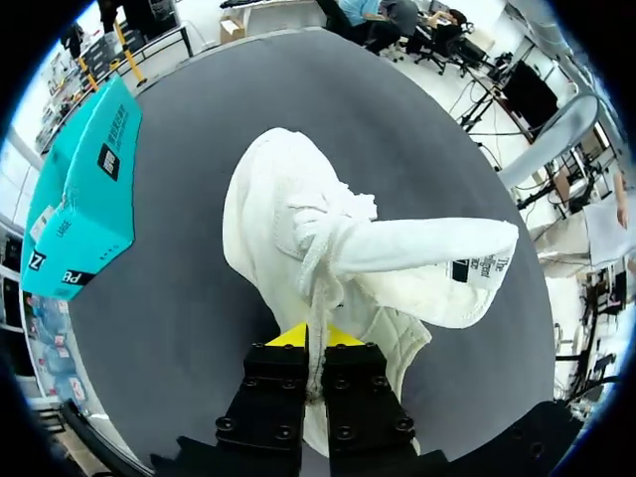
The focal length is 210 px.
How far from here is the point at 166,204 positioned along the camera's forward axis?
0.840ft

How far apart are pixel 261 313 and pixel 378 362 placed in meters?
0.178

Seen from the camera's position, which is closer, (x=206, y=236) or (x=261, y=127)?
(x=206, y=236)

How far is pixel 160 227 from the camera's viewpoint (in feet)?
0.808

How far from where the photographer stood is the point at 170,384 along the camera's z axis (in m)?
0.186

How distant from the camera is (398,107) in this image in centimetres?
33.6

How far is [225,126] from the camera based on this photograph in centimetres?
30.0

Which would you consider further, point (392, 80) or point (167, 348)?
point (392, 80)

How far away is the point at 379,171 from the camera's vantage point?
285mm

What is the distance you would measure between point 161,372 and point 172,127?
43.4 cm

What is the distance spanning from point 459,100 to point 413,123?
2.436 meters

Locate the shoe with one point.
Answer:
(289,219)

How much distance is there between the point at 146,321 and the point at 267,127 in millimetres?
351

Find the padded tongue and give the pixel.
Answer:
[427,252]

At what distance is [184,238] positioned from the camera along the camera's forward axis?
0.244 meters

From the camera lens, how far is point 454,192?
28.6 cm

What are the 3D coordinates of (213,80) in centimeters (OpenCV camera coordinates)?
(-24.9, -39.5, 34.8)

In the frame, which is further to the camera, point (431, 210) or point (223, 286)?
point (431, 210)

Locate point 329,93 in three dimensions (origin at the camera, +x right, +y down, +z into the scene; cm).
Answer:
(2.6, -29.1, 33.3)
